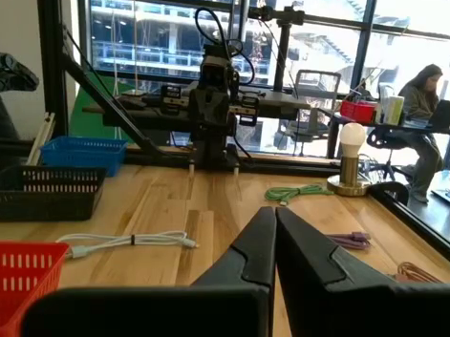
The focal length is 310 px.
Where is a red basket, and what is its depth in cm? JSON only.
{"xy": [358, 112], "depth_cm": 241.3}
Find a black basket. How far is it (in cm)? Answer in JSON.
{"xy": [31, 193], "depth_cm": 43.1}
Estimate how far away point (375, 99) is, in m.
2.602
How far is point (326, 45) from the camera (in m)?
3.140
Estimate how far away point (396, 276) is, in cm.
41.8
